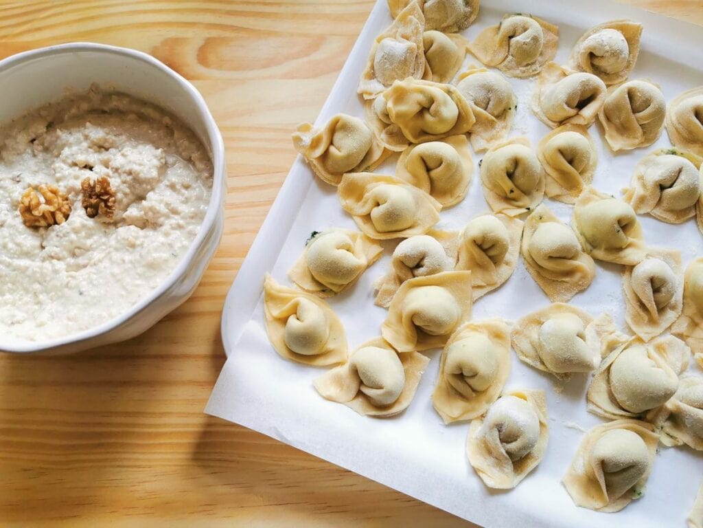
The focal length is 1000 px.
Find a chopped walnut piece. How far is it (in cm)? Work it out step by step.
Pixel: (44, 206)
Opposite edges: (20, 207), (70, 205)
Apparent span = sqrt((70 - 20)**2 + (207 - 205)**2) = 50 px
Actual span ~ 2.4 cm
Depth = focal length * actual span / apparent span = 1000 * 2.4 / 50 = 48.0 cm
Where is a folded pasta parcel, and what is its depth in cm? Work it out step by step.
Pixel: (375, 380)
Opposite edges: (317, 390), (423, 369)
Apparent span = sqrt((423 - 317)**2 + (390 - 369)**2) = 108 px
Actual span ~ 5.3 cm
Depth = focal length * actual span / apparent span = 1000 * 5.3 / 108 = 49.1 cm
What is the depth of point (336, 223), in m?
0.527
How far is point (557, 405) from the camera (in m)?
0.494
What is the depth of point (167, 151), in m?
0.488
